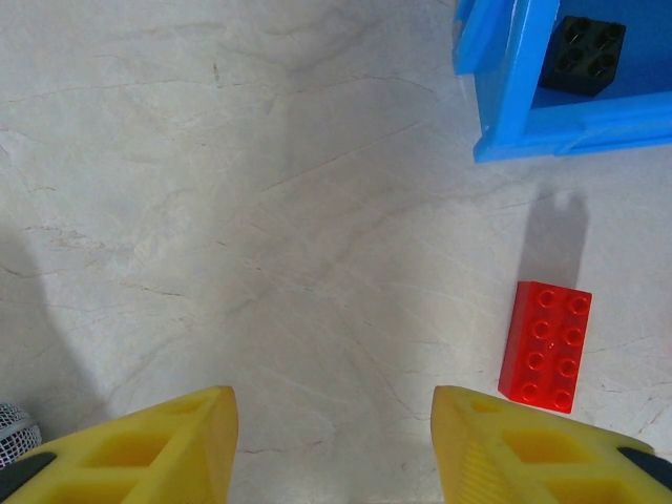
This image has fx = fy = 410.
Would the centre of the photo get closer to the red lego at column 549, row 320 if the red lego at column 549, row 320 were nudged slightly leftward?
yes
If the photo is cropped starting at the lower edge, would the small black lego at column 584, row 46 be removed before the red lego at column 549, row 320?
no
